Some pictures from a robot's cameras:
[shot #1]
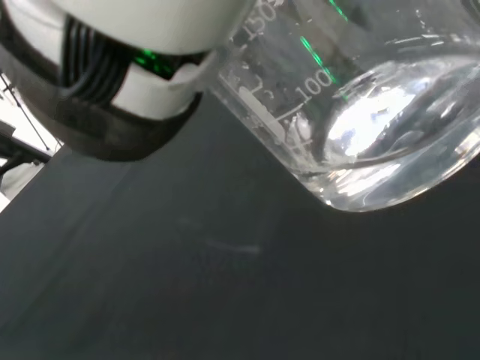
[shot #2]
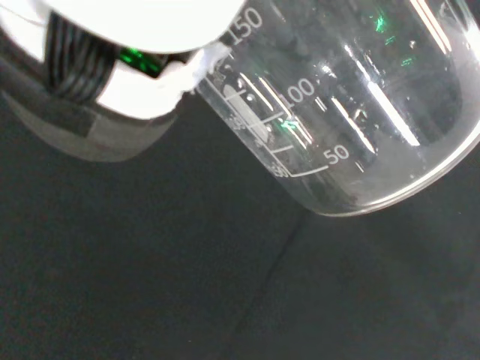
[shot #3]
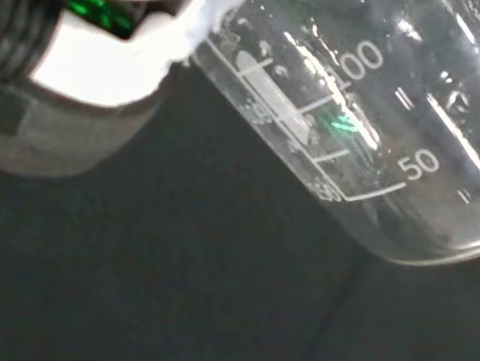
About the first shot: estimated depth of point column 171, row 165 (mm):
519
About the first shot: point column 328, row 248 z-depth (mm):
301
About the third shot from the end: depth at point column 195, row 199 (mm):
433
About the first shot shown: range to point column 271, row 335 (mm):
270
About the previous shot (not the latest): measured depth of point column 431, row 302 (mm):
408
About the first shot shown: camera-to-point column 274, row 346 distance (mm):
263
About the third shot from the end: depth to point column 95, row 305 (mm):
381
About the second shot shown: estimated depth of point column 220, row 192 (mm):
280
